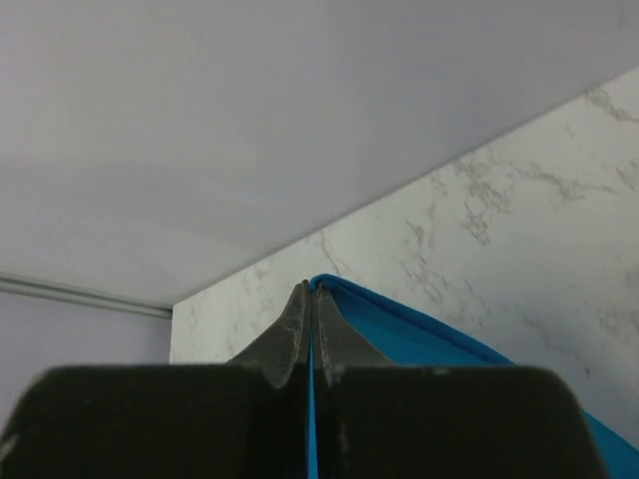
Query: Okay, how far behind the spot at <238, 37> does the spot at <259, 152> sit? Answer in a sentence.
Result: The spot at <259, 152> sits deeper in the scene than the spot at <238, 37>, by 14 cm.
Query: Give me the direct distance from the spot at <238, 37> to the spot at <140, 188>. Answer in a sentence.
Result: The actual distance between the spot at <238, 37> and the spot at <140, 188> is close to 28 cm.
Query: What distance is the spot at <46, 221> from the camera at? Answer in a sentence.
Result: Relative to the camera, the spot at <46, 221> sits at a depth of 60 cm.
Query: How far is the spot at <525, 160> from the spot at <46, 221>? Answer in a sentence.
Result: The straight-line distance between the spot at <525, 160> and the spot at <46, 221> is 69 cm.
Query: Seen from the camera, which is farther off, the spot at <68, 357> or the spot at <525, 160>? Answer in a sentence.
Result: Comparing how far the spot at <68, 357> and the spot at <525, 160> are from the camera, the farther is the spot at <68, 357>.
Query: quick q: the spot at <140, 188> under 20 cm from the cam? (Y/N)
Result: N
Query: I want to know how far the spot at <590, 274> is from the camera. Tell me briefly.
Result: The depth of the spot at <590, 274> is 40 cm.
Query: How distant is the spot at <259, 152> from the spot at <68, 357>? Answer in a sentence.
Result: The distance from the spot at <68, 357> to the spot at <259, 152> is 62 cm.
